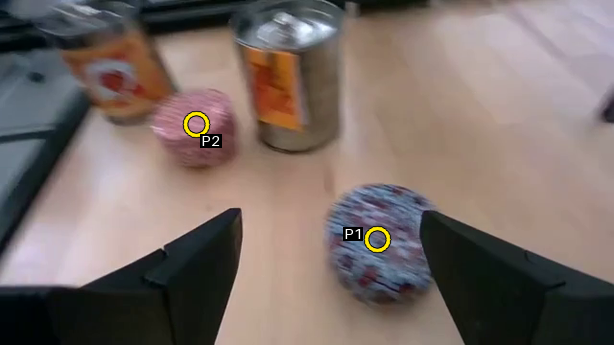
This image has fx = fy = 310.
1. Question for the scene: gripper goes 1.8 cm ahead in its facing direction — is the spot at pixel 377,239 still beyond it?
Yep
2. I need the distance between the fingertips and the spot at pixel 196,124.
About 15.7 cm
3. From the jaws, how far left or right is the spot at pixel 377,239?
Right: 2.5 cm
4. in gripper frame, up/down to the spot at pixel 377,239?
Down: 2.9 cm
